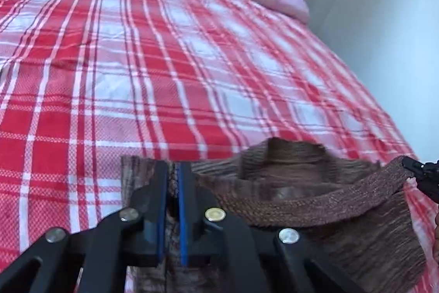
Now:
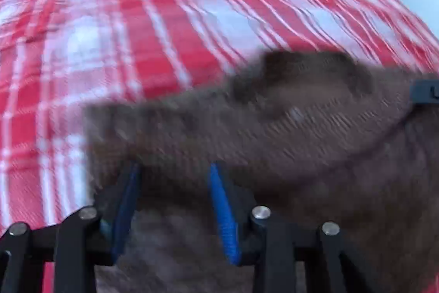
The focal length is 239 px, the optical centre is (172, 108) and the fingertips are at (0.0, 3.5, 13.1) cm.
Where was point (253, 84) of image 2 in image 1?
[256, 165]
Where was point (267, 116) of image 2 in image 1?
[264, 191]
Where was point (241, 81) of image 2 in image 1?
[248, 162]
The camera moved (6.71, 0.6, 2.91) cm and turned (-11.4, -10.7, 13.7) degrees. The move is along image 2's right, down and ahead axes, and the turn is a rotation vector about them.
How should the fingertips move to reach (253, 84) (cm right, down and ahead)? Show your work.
In image 1: (256, 165)
Lens distortion: too large to triangulate
Depth ≈ 17.9 cm
Right of the camera ≈ 6.4 cm
Down from the camera ≈ -1.9 cm
From the fingertips = (right, down, depth) - fingertips = (6.4, -1.9, 17.9) - (0.0, 3.5, 13.1) = (6.4, -5.4, 4.8) cm
Between the fingers? no
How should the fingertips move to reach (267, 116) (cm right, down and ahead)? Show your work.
In image 1: (264, 191)
Lens distortion: too large to triangulate
Depth ≈ 16.6 cm
Right of the camera ≈ 7.0 cm
Down from the camera ≈ 0.6 cm
From the fingertips = (right, down, depth) - fingertips = (7.0, 0.6, 16.6) - (0.0, 3.5, 13.1) = (7.0, -2.9, 3.5) cm
Between the fingers? no
